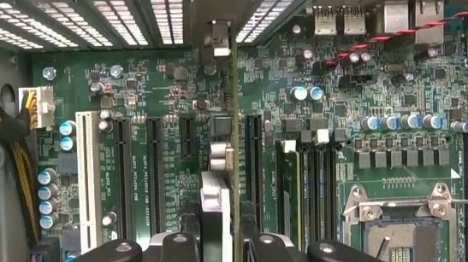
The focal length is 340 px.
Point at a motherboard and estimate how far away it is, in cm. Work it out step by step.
Position in the image: (352, 145)
Endpoints: (37, 142), (462, 157)
Apparent size = √((462 − 37)² + (157 − 142)²) = 425 px
True size ≈ 27.5 cm
Distance = focal length × true size / apparent size = 340 × 27.5 / 425 = 22.0 cm
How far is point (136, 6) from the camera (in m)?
0.125
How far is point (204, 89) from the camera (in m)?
0.214
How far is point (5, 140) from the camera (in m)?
0.153
